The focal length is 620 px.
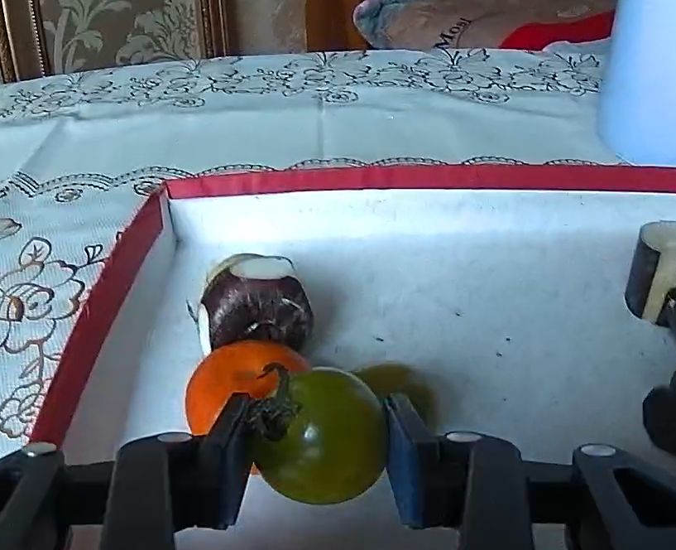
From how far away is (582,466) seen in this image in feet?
0.296

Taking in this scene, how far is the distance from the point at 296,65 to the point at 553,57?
0.858 feet

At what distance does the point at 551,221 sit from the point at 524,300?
0.061 metres

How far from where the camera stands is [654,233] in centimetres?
23.5

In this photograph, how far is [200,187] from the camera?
0.282 meters

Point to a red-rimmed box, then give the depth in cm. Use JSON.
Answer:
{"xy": [109, 279], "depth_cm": 22.7}

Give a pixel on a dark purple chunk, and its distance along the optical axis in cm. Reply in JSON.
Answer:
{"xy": [255, 301], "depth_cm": 20.9}

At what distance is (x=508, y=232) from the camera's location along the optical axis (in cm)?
29.6

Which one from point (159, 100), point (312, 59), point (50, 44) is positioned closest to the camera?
point (159, 100)

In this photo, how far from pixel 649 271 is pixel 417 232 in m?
0.113

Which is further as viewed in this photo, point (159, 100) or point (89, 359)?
point (159, 100)

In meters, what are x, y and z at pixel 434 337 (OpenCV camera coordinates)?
(0.038, 0.025, 0.241)

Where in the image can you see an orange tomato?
(221, 387)

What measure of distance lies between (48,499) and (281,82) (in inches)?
18.60

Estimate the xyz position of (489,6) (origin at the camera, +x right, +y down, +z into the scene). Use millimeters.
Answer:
(292, -509, 1080)

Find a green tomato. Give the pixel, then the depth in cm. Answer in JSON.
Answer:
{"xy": [319, 438], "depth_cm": 13.4}

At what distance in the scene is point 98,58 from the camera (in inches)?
34.67

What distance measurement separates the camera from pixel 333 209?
292 mm

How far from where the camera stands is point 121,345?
0.222 metres

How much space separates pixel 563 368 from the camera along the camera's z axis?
0.224 metres

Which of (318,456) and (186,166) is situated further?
(186,166)
